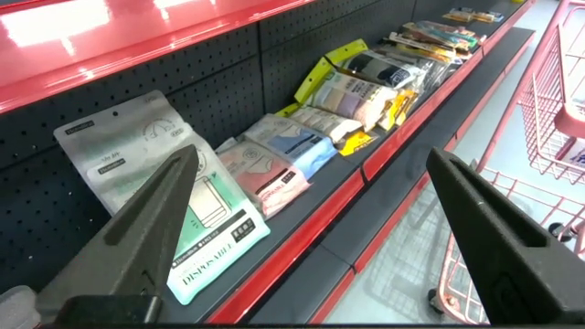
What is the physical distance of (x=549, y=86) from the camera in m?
0.59

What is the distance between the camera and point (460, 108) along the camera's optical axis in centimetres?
146.0

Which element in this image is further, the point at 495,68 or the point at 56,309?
the point at 495,68

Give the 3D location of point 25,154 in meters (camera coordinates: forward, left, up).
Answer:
(0.430, 0.386, 0.021)

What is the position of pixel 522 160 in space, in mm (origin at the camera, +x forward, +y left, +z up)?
(1480, -1127, 46)

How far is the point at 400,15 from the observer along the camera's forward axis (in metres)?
1.11

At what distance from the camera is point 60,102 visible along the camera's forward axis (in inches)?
17.41

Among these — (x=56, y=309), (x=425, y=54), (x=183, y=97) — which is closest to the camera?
(x=56, y=309)

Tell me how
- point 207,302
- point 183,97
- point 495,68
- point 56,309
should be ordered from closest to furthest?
point 56,309
point 207,302
point 183,97
point 495,68

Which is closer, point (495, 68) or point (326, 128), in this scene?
point (326, 128)

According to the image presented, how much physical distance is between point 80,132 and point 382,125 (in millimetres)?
614

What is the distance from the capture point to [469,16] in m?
1.27

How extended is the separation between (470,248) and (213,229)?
41.7 centimetres

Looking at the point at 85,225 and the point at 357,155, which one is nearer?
the point at 85,225

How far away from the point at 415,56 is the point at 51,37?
39.56 inches

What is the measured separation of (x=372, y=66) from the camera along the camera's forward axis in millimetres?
774

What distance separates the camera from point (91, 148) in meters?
0.47

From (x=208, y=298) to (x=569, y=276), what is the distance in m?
0.45

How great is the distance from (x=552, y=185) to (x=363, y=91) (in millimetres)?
1250

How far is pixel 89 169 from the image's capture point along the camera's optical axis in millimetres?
476

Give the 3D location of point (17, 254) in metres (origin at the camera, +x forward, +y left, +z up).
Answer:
(0.468, 0.430, -0.132)

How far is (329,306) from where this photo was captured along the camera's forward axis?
86.7 centimetres

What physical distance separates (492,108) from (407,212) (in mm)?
1086
